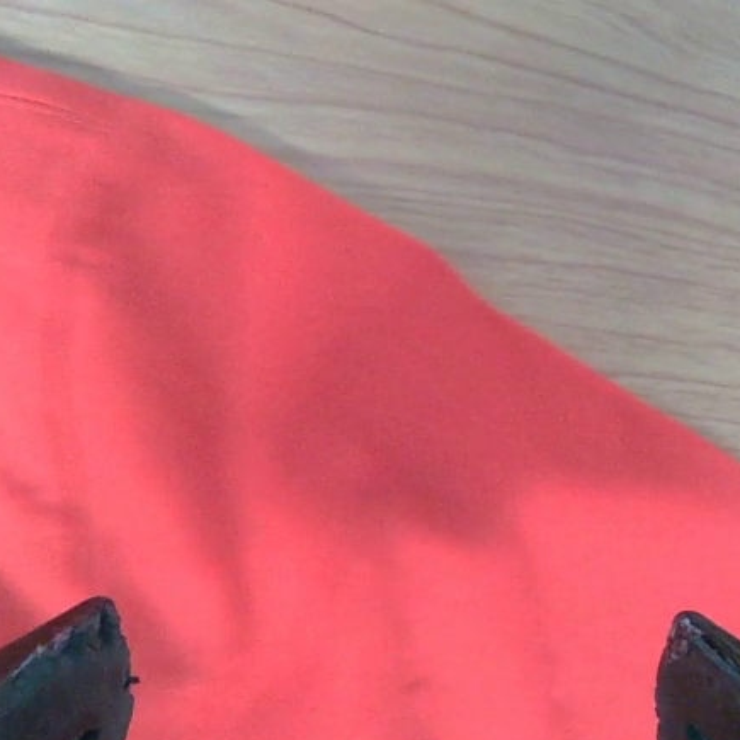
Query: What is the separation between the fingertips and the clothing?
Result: 3.5 centimeters away.
